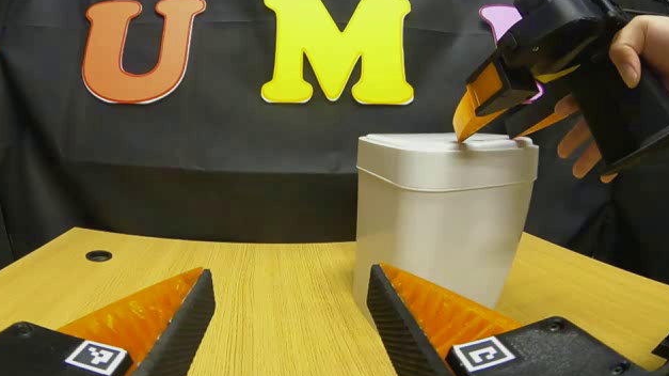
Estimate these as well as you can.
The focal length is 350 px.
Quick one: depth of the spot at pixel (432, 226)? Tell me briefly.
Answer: Estimated at 30.3 cm.
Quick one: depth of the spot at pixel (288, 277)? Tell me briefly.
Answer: Estimated at 52.3 cm.
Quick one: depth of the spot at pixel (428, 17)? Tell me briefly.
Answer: Estimated at 64.8 cm.
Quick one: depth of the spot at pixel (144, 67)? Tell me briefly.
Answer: Estimated at 56.5 cm.
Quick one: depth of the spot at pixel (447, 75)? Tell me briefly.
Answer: Estimated at 66.5 cm.
